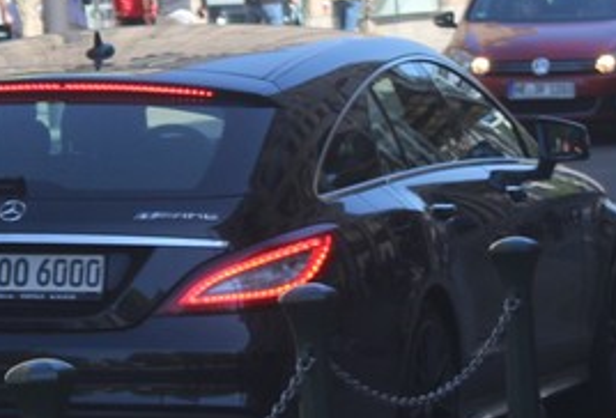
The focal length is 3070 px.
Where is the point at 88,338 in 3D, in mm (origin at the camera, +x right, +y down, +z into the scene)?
(-617, 365, 8637)

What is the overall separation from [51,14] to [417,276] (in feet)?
49.3

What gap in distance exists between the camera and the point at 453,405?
9550mm

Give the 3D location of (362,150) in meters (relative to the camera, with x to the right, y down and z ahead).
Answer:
(0.17, -0.18, 9.54)

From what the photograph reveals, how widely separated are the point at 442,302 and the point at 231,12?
35.2m

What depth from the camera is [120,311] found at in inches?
340

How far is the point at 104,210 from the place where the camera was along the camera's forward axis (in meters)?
8.80

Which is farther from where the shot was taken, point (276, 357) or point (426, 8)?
point (426, 8)

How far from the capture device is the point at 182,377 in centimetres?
857

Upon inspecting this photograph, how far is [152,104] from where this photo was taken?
918 cm

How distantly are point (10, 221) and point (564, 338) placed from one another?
2531mm

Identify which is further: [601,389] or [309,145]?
[601,389]

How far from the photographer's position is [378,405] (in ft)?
29.4

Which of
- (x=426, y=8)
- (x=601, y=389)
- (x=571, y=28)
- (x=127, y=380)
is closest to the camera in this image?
(x=127, y=380)

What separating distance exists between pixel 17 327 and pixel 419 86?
7.07 ft

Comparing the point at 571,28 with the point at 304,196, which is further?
the point at 571,28

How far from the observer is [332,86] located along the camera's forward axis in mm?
9583

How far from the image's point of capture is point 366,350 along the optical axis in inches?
353

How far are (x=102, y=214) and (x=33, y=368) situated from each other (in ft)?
11.7

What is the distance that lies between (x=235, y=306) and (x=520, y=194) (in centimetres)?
201

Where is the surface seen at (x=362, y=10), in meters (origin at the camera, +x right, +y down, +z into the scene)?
(0.67, -2.46, 38.00)

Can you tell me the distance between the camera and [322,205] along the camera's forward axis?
29.7ft

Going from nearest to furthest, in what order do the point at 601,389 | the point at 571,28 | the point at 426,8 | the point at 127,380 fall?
1. the point at 127,380
2. the point at 601,389
3. the point at 571,28
4. the point at 426,8
